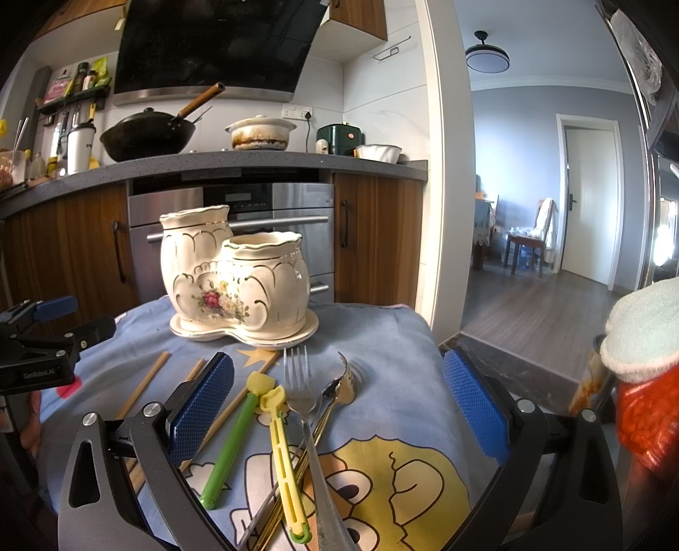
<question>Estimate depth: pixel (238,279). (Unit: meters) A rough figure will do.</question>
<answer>0.23 meters.</answer>
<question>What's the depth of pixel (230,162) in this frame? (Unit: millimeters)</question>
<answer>563 millimeters.</answer>
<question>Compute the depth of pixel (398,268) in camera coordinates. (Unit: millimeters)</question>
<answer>1049 millimeters.</answer>
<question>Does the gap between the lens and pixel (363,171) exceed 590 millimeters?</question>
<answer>Yes.</answer>
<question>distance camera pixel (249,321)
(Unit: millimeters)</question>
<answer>244 millimeters.</answer>
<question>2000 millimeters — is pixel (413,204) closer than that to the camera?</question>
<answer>Yes.</answer>
